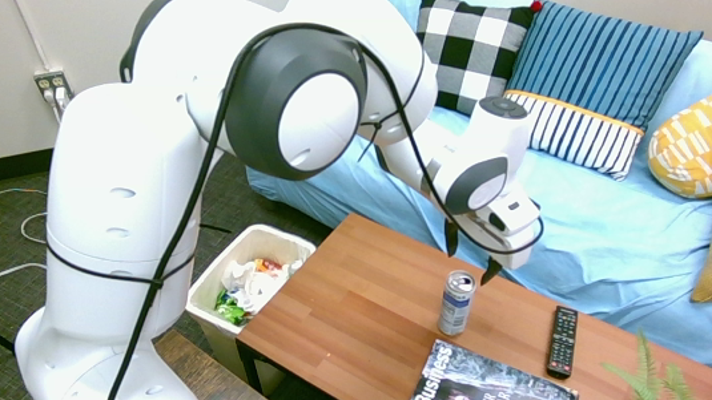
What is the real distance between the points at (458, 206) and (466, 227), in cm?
19.3
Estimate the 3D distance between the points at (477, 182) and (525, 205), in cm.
14.9
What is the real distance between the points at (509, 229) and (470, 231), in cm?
11.4
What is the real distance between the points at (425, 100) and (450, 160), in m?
0.20
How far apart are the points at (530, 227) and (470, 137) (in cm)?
19.5
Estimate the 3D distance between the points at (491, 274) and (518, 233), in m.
0.13
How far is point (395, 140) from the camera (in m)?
0.54
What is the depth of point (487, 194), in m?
0.72
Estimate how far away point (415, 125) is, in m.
0.53
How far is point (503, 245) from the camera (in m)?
0.82
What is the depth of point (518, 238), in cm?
79.4
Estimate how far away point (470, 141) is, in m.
0.70
